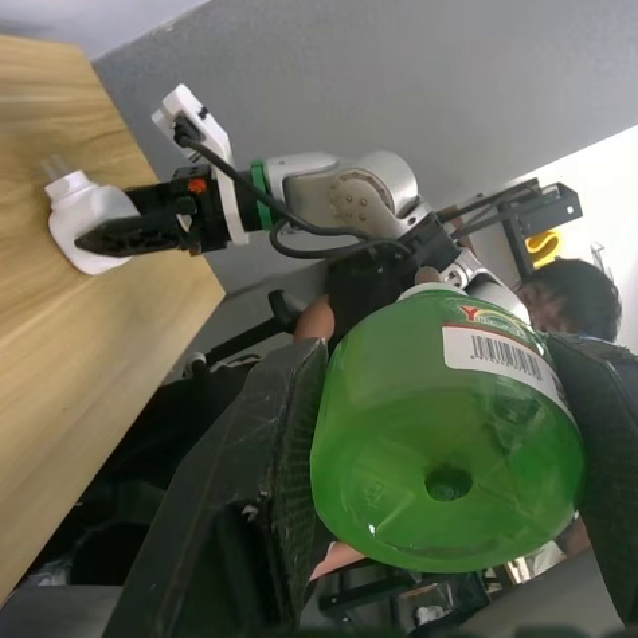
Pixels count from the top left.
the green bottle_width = 3.9 cm.
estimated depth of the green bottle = 7.4 cm.
